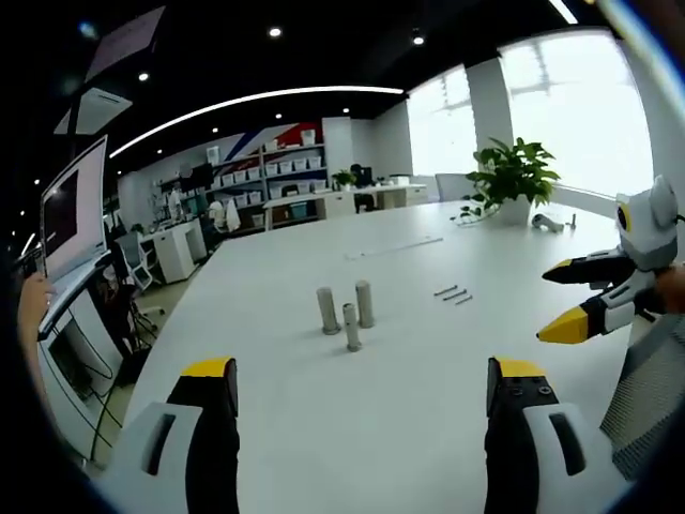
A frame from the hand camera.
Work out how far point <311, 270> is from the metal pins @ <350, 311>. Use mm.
292mm
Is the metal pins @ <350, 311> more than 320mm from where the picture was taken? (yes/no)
no
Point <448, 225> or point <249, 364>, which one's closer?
point <249, 364>
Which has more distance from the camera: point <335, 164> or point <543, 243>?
point <335, 164>
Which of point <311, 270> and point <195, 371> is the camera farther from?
point <311, 270>
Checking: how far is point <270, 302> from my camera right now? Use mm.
396mm
